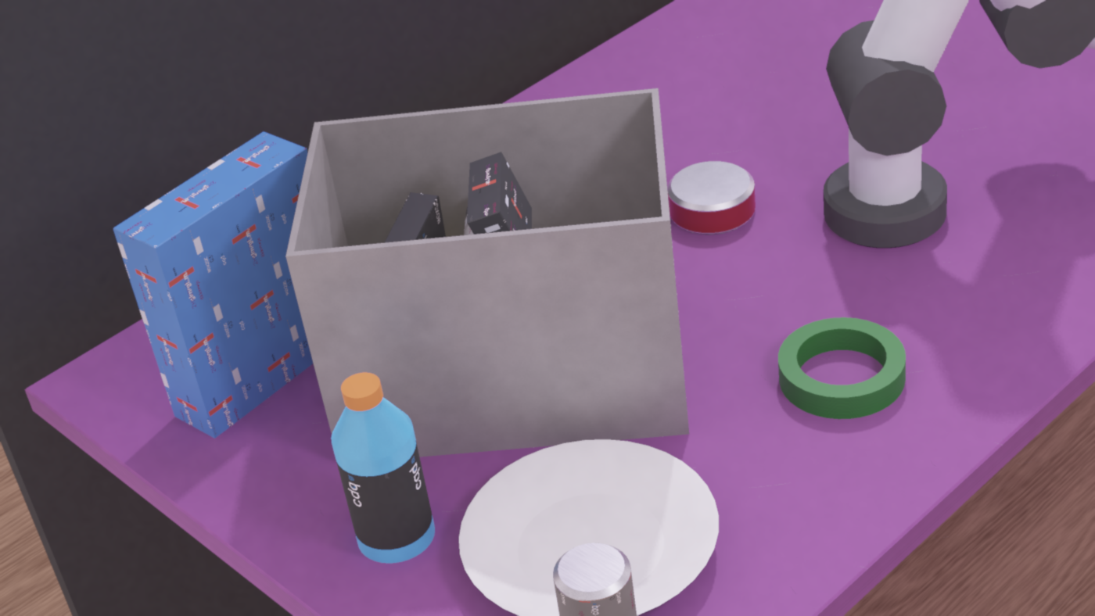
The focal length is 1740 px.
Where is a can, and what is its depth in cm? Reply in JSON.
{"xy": [711, 198], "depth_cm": 167.9}
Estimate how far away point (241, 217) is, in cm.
147.2
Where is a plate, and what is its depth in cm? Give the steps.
Location: (584, 509)
Opposite edges: (460, 528), (718, 526)
Apparent size = √((718 − 460)² + (528 − 526)²) = 258 px
Physical size ≈ 20.3 cm
Distance from the camera = focal length × physical size ÷ apparent size = 1740 × 20.3 ÷ 258 = 136.9 cm
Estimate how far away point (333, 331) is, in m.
1.402
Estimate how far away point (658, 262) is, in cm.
135.8
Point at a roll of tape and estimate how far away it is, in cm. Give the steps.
Location: (847, 395)
Opposite edges: (778, 368), (905, 368)
Apparent size = 905 − 778 = 127 px
Physical size ≈ 10.6 cm
Distance from the camera = focal length × physical size ÷ apparent size = 1740 × 10.6 ÷ 127 = 145.2 cm
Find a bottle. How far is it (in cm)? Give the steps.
Location: (381, 474)
Opposite edges: (340, 477), (419, 457)
Apparent size = √((419 − 340)² + (477 − 457)²) = 81 px
Physical size ≈ 6.2 cm
Distance from the camera = focal length × physical size ÷ apparent size = 1740 × 6.2 ÷ 81 = 133.2 cm
